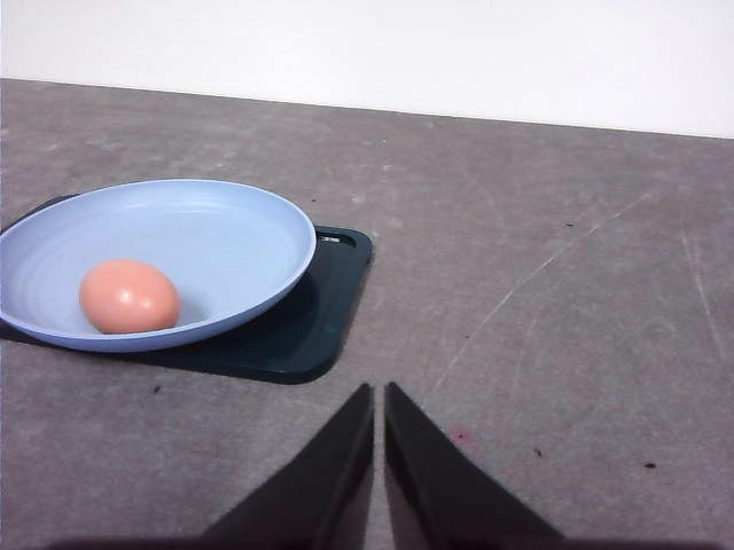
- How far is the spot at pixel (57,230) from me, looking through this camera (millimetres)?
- approximately 363 millimeters
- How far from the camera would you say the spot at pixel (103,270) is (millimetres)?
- approximately 280 millimeters
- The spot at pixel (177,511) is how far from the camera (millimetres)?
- approximately 220 millimeters
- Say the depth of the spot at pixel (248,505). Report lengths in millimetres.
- approximately 72 millimeters
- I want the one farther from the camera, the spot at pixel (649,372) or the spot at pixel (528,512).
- the spot at pixel (649,372)
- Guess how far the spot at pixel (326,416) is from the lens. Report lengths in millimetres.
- approximately 266 millimeters
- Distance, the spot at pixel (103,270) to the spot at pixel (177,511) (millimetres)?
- approximately 134 millimeters
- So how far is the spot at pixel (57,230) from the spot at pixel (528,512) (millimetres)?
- approximately 385 millimeters
